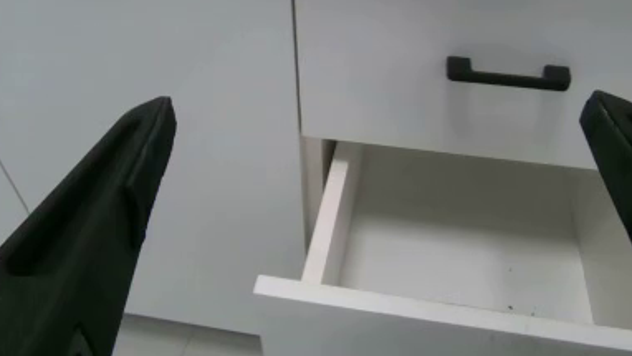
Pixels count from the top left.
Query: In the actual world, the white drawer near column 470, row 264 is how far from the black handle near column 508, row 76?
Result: 281 mm
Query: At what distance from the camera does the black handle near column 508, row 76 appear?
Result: 430 mm
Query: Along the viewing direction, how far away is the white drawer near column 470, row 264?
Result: 640 mm
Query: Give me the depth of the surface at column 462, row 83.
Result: 466 mm
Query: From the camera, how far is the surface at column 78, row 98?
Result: 569 mm
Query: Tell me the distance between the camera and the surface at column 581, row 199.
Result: 647 mm
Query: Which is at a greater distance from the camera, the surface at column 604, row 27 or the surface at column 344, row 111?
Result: The surface at column 344, row 111
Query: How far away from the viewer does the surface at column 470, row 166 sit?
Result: 742 mm
